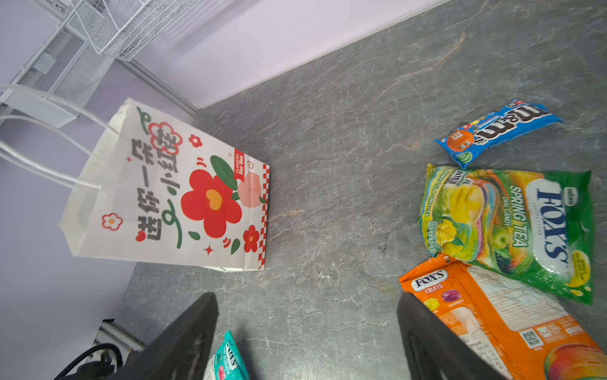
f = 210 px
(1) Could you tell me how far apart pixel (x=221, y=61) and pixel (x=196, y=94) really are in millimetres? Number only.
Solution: 222
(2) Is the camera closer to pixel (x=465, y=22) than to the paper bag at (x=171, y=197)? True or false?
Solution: false
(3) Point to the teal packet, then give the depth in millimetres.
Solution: (x=226, y=358), 346 mm
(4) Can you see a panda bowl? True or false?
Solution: false
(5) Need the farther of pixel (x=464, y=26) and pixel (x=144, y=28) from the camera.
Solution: pixel (x=144, y=28)
